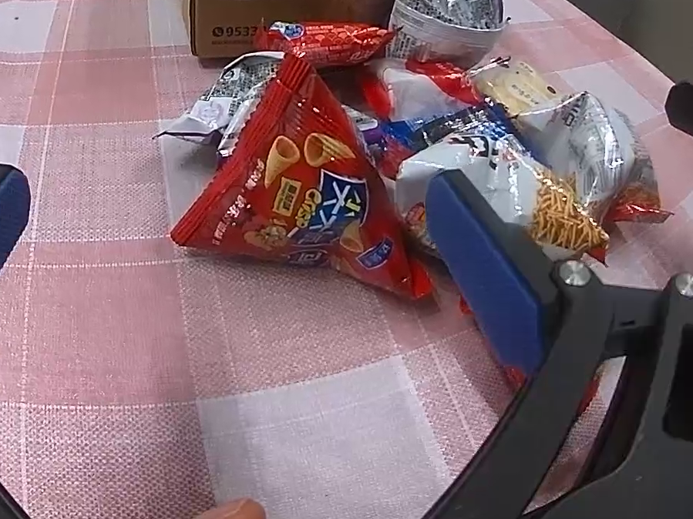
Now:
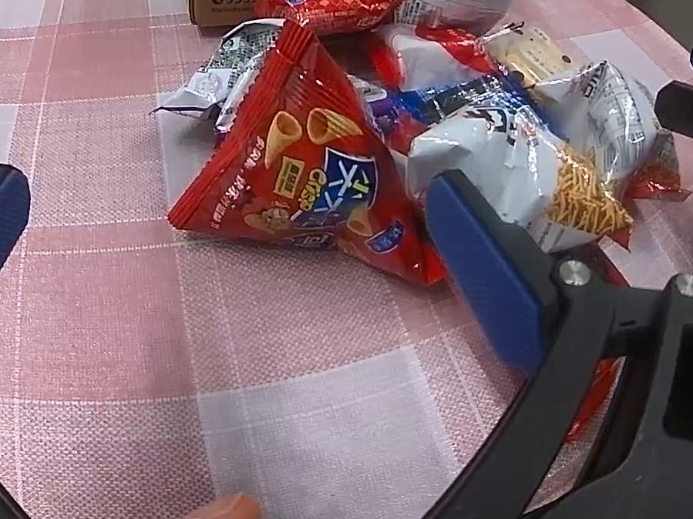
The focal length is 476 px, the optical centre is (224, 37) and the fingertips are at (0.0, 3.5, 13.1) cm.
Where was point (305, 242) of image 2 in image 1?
[300, 259]
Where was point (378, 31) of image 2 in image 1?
[370, 65]
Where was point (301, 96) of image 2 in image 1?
[299, 122]
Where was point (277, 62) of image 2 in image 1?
[277, 91]
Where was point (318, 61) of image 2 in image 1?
[315, 91]
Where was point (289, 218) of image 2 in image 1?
[286, 235]
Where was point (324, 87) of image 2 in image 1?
[321, 114]
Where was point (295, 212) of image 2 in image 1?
[292, 230]
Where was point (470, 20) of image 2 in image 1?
[458, 54]
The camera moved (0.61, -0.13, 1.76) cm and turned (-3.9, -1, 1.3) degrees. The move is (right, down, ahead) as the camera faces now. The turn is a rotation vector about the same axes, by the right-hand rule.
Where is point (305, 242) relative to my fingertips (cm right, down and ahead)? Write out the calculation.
Match in image 1: (300, 259)
Lens distortion: too large to triangulate
Depth ≈ 21.5 cm
Right of the camera ≈ 4.0 cm
Down from the camera ≈ 10.0 cm
From the fingertips = (right, down, depth) - fingertips = (4.0, 10.0, 21.5) - (0.0, 3.5, 13.1) = (4.0, 6.5, 8.4) cm
Between the fingers? no
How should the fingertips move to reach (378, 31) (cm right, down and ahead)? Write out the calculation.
Match in image 1: (370, 65)
Lens distortion: small
With the camera's turn undone = (370, 65) rotated by (3.9, 1, -1.3) degrees = (379, 29)
Parallax in y = 29 - 31 = -2 px, too small to triangulate
Depth ≈ 30.7 cm
Right of the camera ≈ 10.3 cm
Down from the camera ≈ -0.4 cm
From the fingertips = (right, down, depth) - fingertips = (10.3, -0.4, 30.7) - (0.0, 3.5, 13.1) = (10.3, -3.9, 17.6) cm
Between the fingers? no
